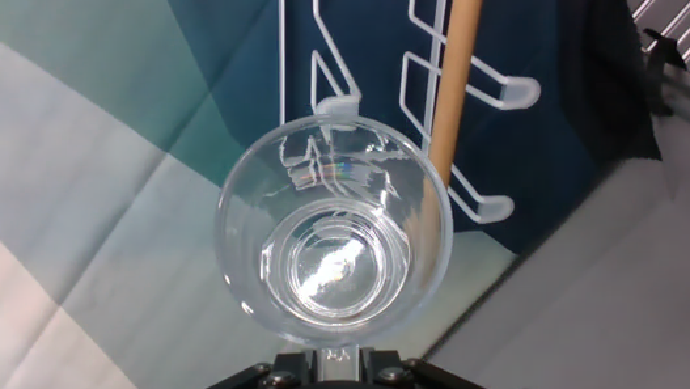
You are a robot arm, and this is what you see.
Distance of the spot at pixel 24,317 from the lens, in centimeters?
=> The camera is 52.5 cm from the spot at pixel 24,317.
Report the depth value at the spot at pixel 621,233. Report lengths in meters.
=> Estimated at 0.731 m.
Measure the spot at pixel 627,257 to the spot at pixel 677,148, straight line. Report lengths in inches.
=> They're about 6.4 in apart.
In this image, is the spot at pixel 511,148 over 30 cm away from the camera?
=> Yes.
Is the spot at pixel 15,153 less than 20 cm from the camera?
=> No.
